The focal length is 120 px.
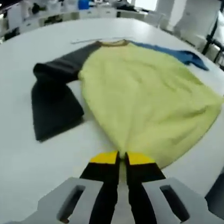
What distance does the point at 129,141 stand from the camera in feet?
0.481

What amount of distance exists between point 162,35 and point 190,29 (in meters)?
4.247

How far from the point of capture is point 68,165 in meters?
0.137

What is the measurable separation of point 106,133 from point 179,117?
0.447 ft

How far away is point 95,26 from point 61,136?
643 mm

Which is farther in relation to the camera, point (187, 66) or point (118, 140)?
point (187, 66)

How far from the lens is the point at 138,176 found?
72 mm

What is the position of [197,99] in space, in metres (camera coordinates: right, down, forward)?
(0.203, -0.026, 0.222)

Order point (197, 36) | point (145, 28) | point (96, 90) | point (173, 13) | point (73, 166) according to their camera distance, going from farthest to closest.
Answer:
point (173, 13) > point (197, 36) > point (145, 28) > point (96, 90) > point (73, 166)

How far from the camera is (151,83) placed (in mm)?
240

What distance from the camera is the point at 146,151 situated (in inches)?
5.49

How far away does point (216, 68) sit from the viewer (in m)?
0.410

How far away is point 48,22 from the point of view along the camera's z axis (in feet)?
9.284

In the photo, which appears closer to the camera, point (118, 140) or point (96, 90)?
point (118, 140)

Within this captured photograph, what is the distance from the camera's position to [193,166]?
13.8cm

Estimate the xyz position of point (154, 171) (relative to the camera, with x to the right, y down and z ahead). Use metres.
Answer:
(0.031, 0.046, 0.075)

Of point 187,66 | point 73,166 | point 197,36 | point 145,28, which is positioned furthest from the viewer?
point 197,36

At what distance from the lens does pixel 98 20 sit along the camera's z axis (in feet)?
2.291

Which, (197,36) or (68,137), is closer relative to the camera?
(68,137)

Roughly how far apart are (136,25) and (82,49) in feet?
1.948

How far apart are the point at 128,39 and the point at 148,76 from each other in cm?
27.6

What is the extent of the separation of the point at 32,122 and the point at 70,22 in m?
0.834

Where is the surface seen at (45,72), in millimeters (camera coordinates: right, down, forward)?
(-125, -70, 180)
